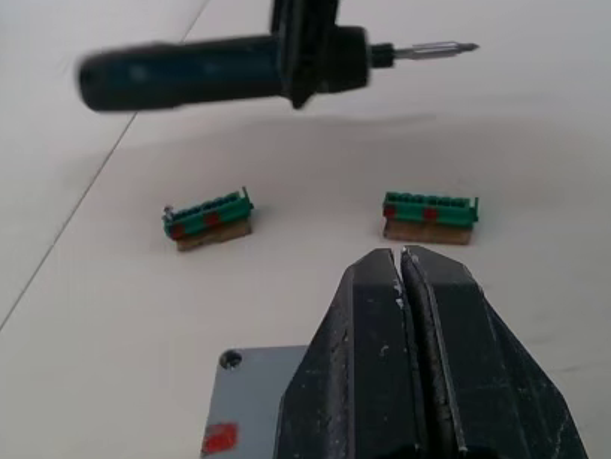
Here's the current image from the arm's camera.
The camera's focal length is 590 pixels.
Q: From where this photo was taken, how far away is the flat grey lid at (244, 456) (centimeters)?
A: Looks like 17.1 cm.
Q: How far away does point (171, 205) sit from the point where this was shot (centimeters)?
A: Looks like 33.7 cm.
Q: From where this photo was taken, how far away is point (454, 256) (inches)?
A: 10.9 in.
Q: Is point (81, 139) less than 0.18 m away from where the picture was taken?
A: No
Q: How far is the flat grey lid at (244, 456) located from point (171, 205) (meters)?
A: Approximately 0.193 m.
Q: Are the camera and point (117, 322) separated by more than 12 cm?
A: Yes
